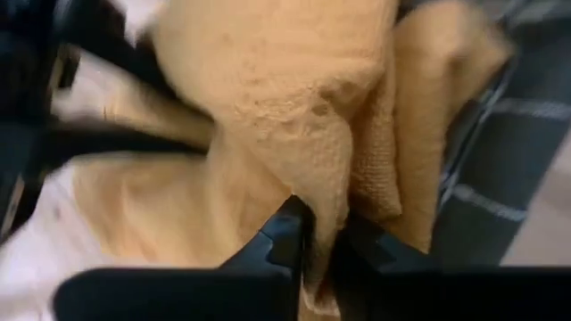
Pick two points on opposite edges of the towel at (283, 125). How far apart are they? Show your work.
Actual size ≈ 12.9 cm
Edge pixels: (166, 77), (436, 189)
Size in pixels = √((436 − 166)² + (189 − 77)²) = 292 px
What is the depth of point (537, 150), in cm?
13.0
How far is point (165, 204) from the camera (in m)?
0.18
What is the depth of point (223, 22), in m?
0.12
